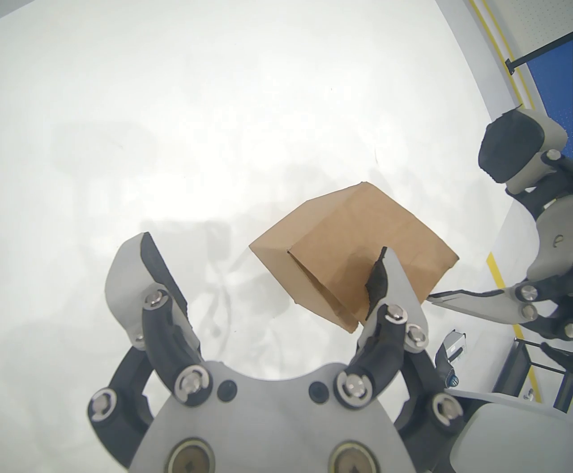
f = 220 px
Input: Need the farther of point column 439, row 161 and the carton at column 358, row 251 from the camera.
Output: point column 439, row 161
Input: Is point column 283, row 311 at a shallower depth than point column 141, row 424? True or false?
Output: false
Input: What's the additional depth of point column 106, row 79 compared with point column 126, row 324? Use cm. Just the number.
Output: 8.0
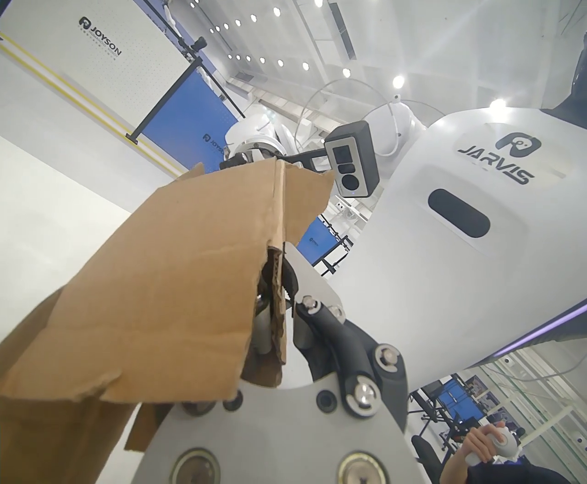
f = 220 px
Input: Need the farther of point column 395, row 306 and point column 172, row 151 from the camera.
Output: point column 172, row 151
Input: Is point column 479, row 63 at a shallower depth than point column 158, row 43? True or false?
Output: false
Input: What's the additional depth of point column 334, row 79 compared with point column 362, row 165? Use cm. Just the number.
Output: 504.8
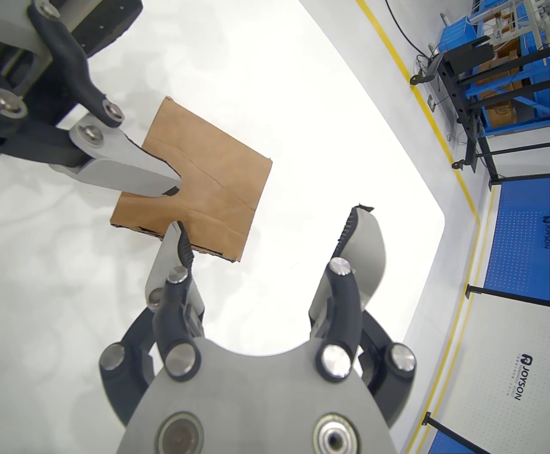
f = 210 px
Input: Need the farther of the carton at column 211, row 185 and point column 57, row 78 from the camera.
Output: carton at column 211, row 185
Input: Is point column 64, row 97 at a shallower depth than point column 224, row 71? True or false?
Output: true
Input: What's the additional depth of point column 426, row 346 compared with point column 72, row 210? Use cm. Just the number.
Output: 159.8
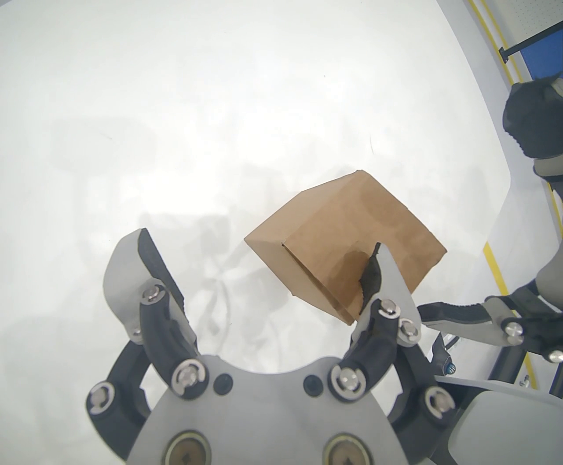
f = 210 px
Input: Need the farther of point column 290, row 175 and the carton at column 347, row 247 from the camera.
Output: point column 290, row 175
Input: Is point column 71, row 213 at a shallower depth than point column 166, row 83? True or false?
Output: true
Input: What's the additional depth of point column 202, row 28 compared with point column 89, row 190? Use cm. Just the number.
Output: 2.8
